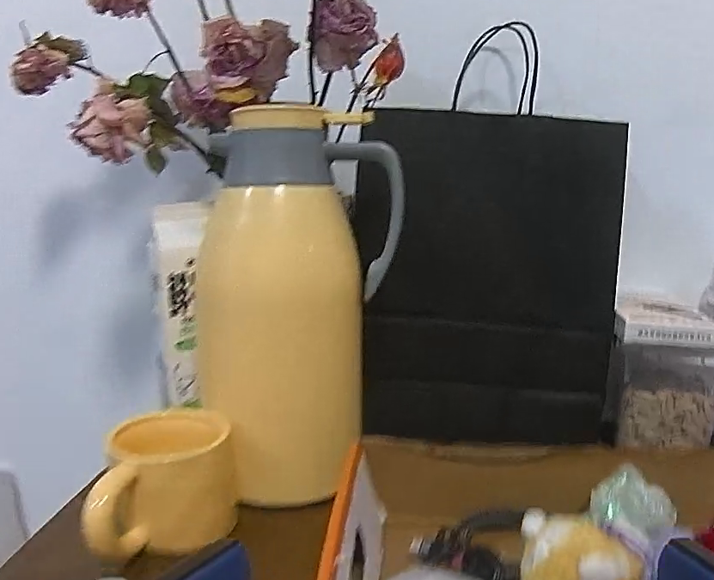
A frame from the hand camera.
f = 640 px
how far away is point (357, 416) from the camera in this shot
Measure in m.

Close to 0.532 m.

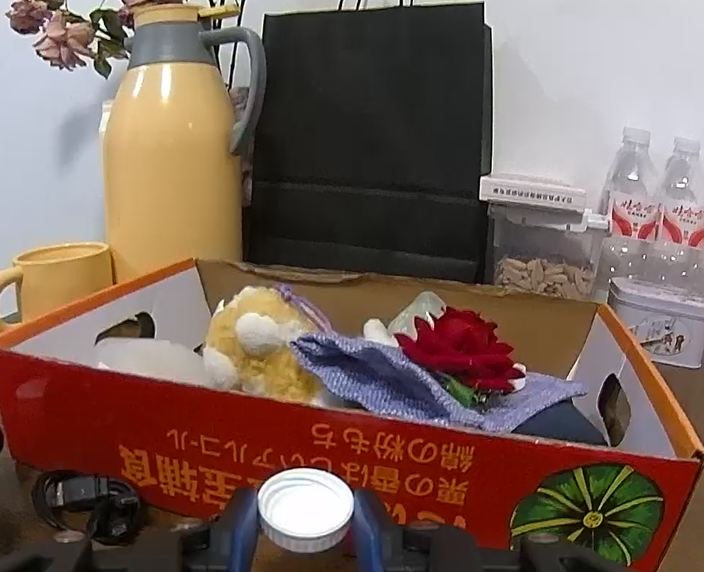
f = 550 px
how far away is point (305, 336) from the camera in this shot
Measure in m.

Close to 0.234 m.

